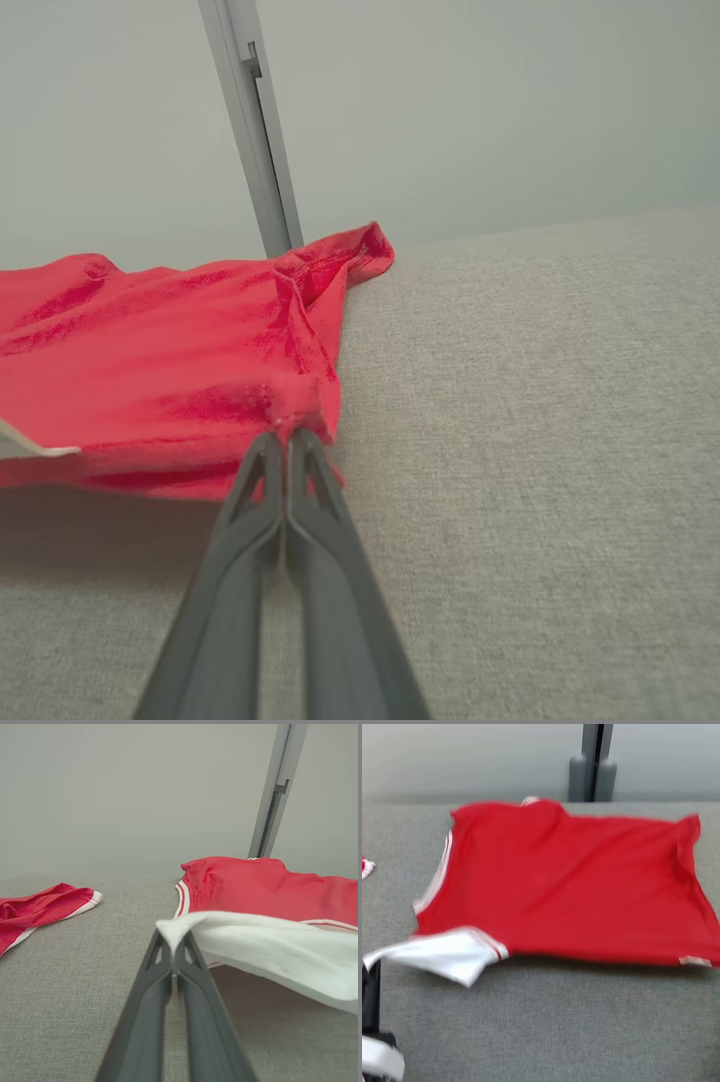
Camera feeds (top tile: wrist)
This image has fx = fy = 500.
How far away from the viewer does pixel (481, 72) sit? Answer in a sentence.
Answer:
The depth is 0.582 m.
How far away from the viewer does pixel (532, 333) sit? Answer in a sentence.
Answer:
The depth is 0.257 m.
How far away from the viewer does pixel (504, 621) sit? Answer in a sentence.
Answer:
The depth is 0.141 m.
